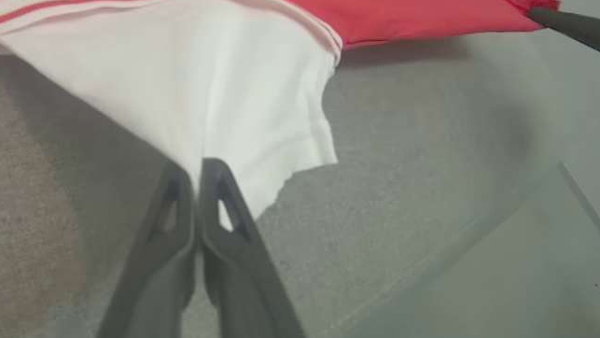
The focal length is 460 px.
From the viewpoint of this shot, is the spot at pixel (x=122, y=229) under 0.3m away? yes
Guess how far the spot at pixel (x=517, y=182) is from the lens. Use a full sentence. The camera is separated from the spot at pixel (x=517, y=182) by 0.408m.
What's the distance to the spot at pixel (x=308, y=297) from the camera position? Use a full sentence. Relative to the camera, the spot at pixel (x=308, y=297) sits at a depth of 0.216m.
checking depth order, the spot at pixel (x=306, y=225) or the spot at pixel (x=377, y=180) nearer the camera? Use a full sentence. Of the spot at pixel (x=306, y=225) and the spot at pixel (x=377, y=180), the shallower in depth is the spot at pixel (x=306, y=225).
